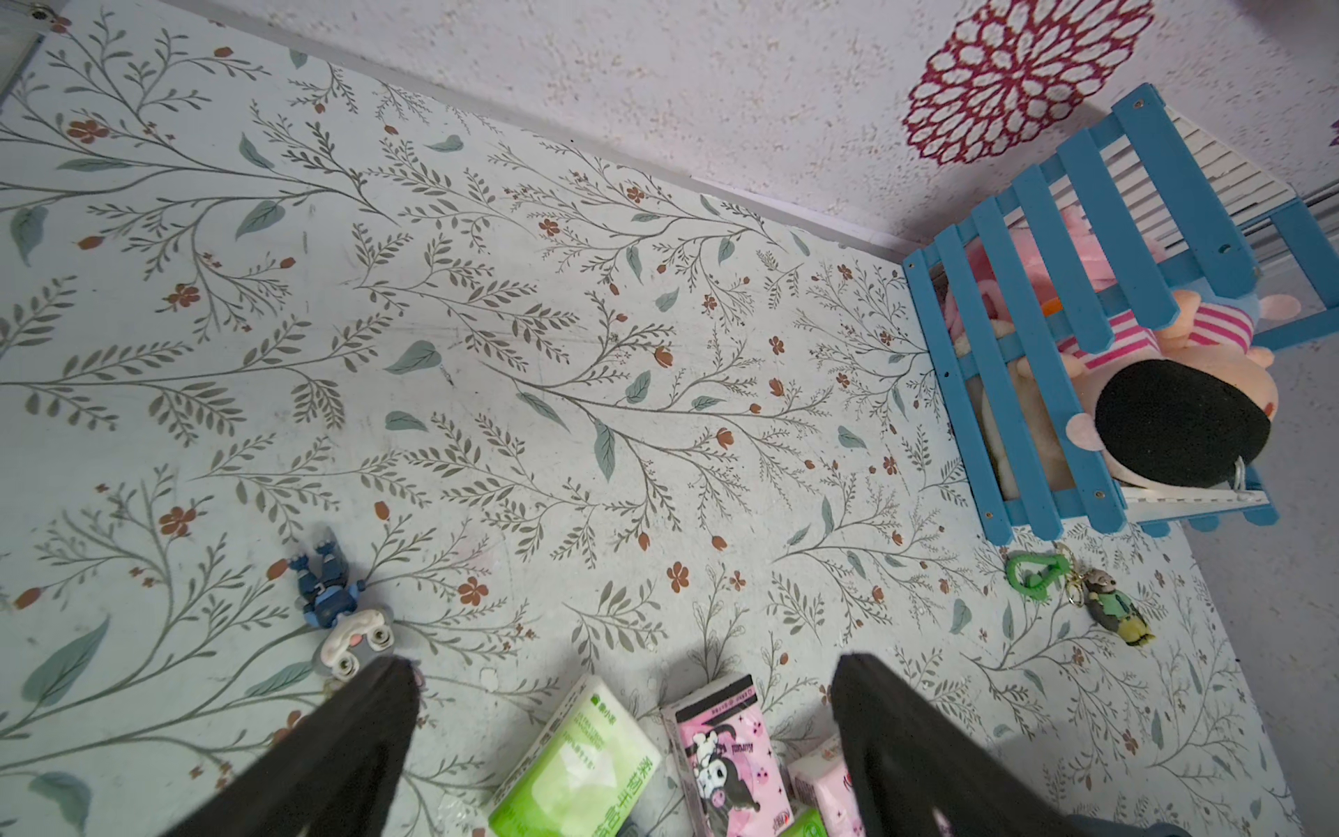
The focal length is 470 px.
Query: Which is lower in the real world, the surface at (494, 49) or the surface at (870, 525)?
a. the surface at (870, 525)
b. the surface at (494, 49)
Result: a
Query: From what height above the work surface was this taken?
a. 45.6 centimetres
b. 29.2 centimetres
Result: b
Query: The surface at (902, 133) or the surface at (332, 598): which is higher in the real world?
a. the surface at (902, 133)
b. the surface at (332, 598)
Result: a
